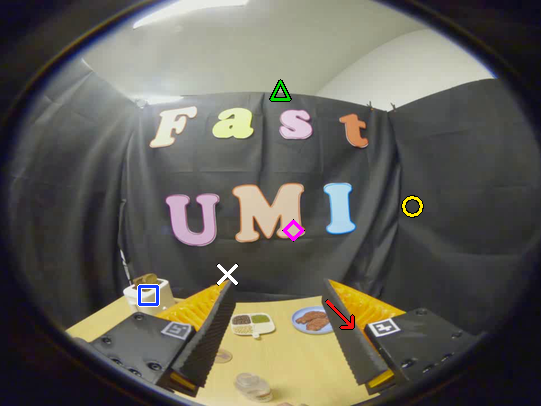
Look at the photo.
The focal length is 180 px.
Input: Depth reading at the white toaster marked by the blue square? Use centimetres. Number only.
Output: 46.2
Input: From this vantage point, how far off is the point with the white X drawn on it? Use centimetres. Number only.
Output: 87.7
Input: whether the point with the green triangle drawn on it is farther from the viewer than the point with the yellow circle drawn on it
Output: yes
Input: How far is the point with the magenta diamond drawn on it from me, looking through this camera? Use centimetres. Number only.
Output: 90.0
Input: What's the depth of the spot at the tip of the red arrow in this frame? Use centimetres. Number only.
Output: 6.7
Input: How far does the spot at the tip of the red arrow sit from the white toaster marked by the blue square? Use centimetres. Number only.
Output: 68.5
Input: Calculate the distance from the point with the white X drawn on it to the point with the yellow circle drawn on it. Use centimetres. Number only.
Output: 110.0
